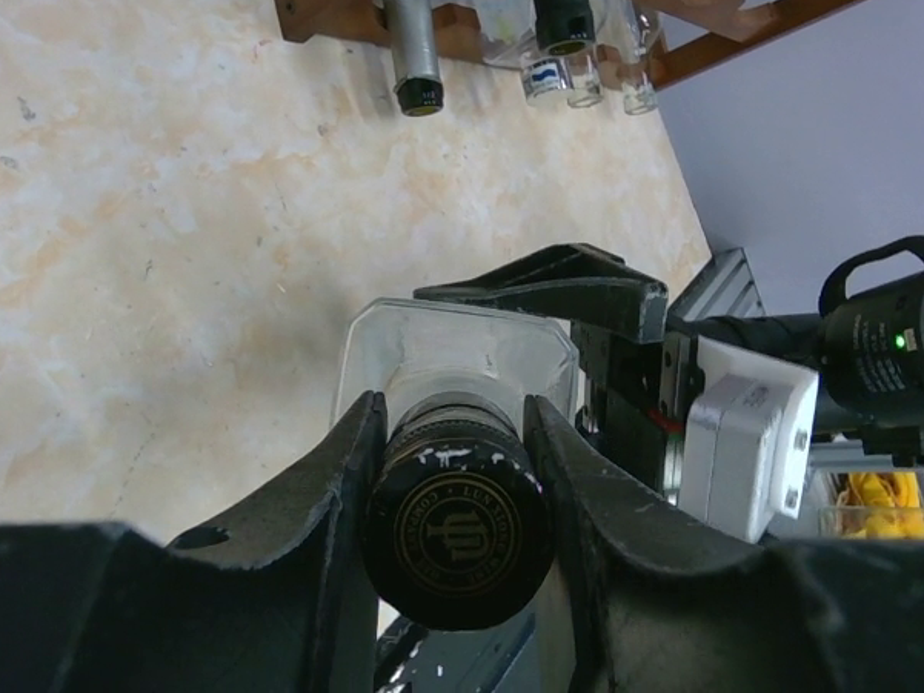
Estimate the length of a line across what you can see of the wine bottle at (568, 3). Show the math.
Actual size ≈ 2.6 cm
Edge pixels: (536, 7), (588, 1)
Size in pixels = sqrt((588 - 536)^2 + (7 - 1)^2) = 52 px
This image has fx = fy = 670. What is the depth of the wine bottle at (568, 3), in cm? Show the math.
Depth = focal length * actual size / size in pixels = 670 * 2.6 / 52 = 33.5 cm
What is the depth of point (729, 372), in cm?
22.9
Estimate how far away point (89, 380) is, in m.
0.282
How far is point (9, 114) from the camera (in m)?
0.277
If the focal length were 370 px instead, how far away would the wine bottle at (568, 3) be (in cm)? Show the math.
Depth = focal length * actual size / size in pixels = 370 * 2.6 / 52 = 18.5 cm
